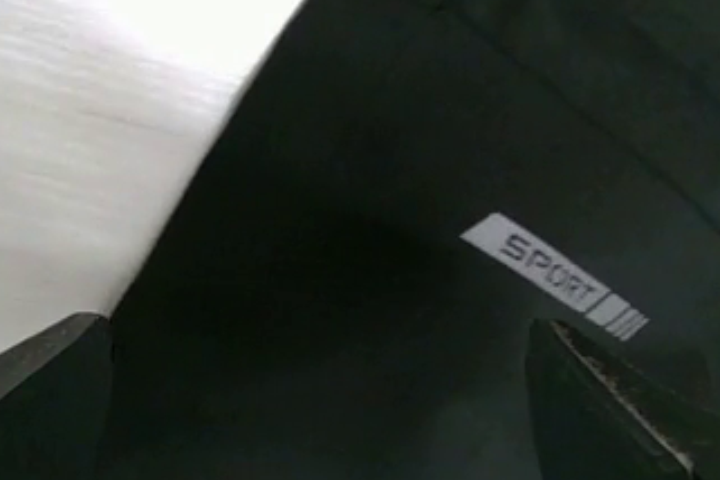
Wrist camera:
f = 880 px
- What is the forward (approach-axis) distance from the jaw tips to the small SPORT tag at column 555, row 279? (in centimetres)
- ~4.0 cm
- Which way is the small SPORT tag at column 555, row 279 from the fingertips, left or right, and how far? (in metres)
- 0.053 m to the right
